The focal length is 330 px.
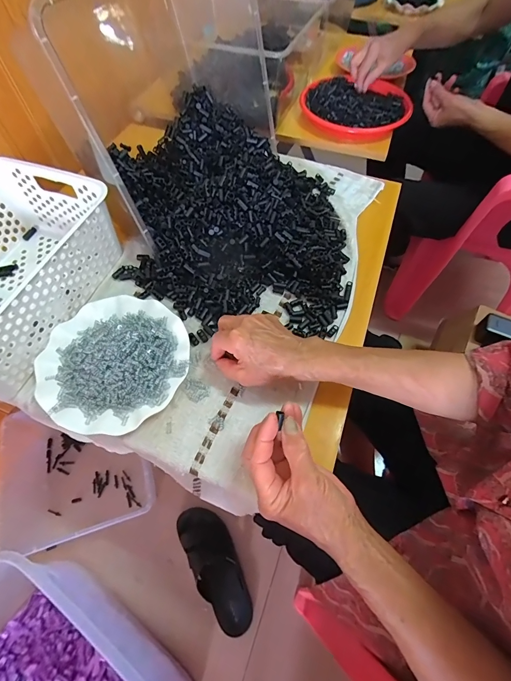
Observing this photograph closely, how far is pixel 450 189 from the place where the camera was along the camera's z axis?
0.732 metres

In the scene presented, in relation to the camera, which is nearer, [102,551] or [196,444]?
[196,444]

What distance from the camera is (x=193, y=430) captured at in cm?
39.3

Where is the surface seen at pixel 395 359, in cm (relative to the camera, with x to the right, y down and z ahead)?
(15.2, 2.0, 35.5)

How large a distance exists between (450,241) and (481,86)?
1.206m

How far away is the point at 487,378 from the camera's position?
331mm

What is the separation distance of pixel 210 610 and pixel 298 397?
0.596 m

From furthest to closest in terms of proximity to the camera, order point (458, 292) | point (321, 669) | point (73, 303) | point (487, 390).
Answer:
1. point (458, 292)
2. point (321, 669)
3. point (73, 303)
4. point (487, 390)

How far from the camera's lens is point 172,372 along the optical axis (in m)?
0.411

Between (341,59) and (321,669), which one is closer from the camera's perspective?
(321,669)

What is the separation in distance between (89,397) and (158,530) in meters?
0.530

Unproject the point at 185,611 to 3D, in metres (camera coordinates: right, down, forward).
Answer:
(-0.147, 0.570, 0.701)

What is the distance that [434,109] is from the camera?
0.694 meters

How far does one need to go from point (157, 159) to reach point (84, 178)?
0.153 meters

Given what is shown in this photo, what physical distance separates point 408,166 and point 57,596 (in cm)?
121.2

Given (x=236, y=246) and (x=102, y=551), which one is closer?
(x=236, y=246)

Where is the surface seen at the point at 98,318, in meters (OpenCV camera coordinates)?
(-0.214, -0.031, 0.450)

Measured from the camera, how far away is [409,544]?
0.397 metres

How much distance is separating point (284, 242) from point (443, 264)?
574 millimetres

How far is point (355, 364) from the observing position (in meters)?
0.351

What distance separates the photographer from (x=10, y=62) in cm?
52.8

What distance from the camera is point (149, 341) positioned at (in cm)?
41.4

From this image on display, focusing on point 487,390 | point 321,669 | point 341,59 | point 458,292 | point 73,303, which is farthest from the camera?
point 458,292
